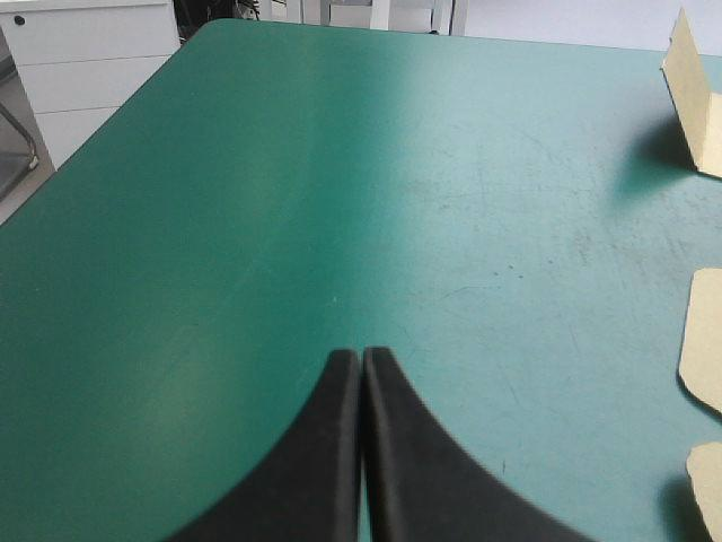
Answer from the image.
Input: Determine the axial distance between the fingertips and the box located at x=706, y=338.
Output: 7.4 inches
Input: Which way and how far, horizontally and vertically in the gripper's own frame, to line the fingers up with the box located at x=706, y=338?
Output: 8.1 inches right and 3.9 inches down
